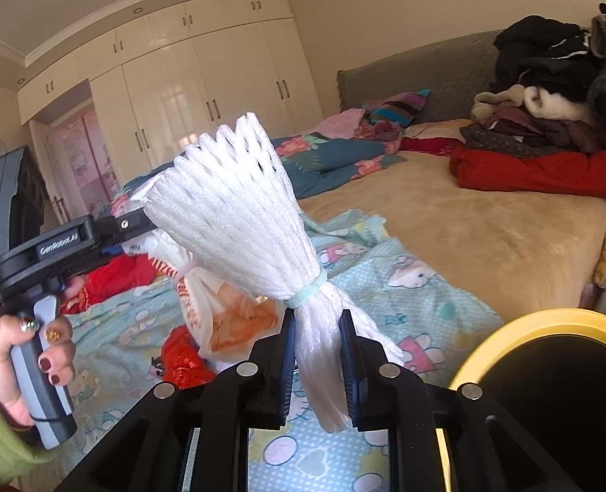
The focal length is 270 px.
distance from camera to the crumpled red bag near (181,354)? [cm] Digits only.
28.5

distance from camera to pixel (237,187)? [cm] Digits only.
9.2

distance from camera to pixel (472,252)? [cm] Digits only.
38.6

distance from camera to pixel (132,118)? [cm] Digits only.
213.7

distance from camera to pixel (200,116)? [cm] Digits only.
244.5

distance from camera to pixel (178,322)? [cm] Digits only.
43.7

